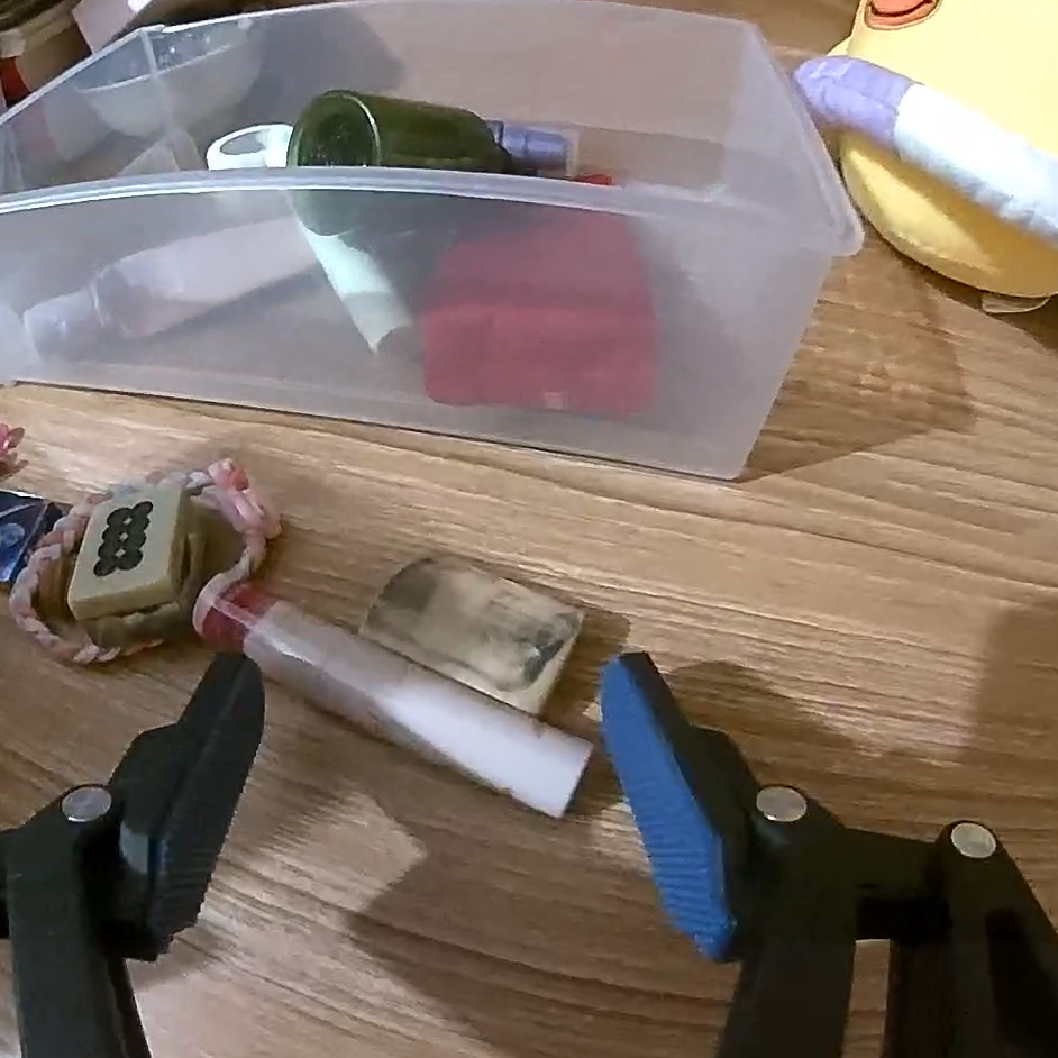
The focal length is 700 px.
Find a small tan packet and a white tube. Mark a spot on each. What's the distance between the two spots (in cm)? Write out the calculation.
Small tan packet: at (472, 636), depth ~ 13.1 cm
White tube: at (413, 703), depth ~ 12.0 cm
Difference across the image ~ 1.5 cm
Depth difference = 13.1 - 12.0 = 1.1 cm
Straight-line distance = sqrt(difference across the image**2 + depth difference**2) = sqrt(1.5**2 + 1.1**2) = 1.9 cm
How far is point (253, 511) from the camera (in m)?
0.154
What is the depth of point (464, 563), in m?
0.141
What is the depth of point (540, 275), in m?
0.125
